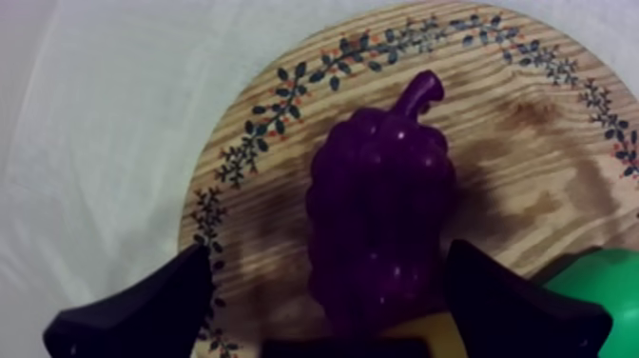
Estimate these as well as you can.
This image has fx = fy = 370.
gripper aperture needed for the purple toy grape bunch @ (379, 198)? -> 7 cm
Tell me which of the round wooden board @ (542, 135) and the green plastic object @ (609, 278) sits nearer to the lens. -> the green plastic object
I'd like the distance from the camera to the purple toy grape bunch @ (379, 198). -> 15 cm
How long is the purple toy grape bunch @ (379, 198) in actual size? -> 10 cm
